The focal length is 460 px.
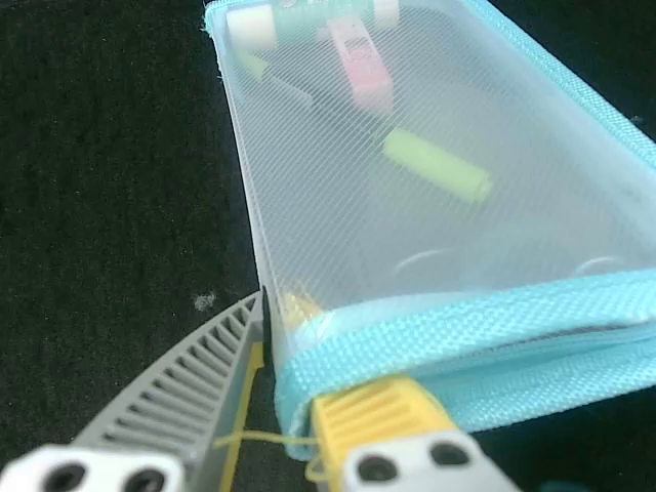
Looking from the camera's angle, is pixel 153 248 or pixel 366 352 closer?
pixel 366 352

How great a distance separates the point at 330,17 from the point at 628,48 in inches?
6.03

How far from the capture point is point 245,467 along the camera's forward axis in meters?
0.228

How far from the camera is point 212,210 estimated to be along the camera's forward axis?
23.4 centimetres

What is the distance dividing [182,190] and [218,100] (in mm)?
49

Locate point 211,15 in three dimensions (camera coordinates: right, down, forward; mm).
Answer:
(-54, -116, 241)

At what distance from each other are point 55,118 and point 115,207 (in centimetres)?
5.5

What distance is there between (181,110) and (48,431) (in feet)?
0.564

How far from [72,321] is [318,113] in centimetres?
15.7

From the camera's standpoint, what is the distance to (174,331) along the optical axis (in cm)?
23.0

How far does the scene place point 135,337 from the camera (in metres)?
0.231

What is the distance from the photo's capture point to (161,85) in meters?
0.237

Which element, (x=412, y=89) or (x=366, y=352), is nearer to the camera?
(x=366, y=352)

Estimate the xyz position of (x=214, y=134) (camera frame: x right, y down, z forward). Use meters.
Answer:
(-0.052, -0.053, 0.236)

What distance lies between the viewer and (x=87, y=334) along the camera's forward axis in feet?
0.759

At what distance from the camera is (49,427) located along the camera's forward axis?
23.0 cm

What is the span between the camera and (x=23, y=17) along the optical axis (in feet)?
0.788

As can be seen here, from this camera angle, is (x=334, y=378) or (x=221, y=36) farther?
(x=221, y=36)

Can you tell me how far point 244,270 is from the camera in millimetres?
232

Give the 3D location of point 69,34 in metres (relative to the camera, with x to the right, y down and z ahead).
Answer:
(-0.127, -0.105, 0.239)

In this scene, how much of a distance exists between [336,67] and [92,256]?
0.150 meters
